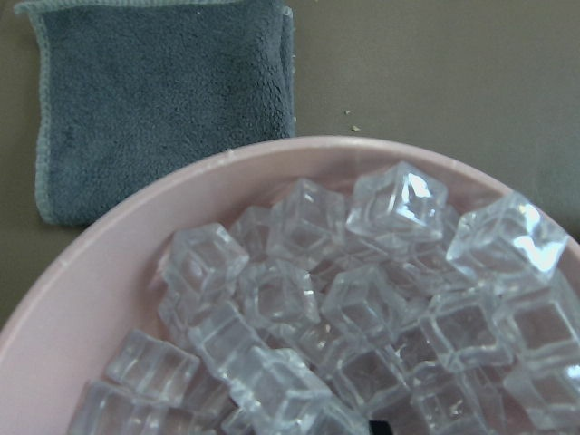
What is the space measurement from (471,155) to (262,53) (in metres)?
0.13

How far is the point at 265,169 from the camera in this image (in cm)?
13.5

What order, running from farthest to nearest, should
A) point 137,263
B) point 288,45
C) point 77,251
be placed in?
point 288,45
point 137,263
point 77,251

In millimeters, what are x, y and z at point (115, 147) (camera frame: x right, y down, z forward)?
(-87, -34, 207)

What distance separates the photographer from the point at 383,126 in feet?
0.78

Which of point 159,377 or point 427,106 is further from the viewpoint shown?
point 427,106

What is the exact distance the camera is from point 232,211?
0.15 m

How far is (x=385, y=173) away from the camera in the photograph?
0.455 feet

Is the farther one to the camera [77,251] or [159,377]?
[159,377]

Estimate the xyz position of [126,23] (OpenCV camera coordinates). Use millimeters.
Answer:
(-85, -100, 217)

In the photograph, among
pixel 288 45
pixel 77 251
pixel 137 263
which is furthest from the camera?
pixel 288 45

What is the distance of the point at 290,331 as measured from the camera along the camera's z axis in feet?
0.52

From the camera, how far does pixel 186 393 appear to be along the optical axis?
6.32 inches

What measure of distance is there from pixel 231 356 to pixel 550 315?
110 mm

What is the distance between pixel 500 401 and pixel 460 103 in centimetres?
16.5

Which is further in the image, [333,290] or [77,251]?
[333,290]

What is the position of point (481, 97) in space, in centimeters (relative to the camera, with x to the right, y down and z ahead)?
(11.2, -7.0, 24.7)

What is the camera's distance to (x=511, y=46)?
25.5 centimetres

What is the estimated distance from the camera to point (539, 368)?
0.14m

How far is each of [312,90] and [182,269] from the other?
13.2 centimetres

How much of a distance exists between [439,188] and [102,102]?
0.550 ft

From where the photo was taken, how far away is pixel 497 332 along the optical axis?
14.5 centimetres

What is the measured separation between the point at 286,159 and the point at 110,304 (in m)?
0.08
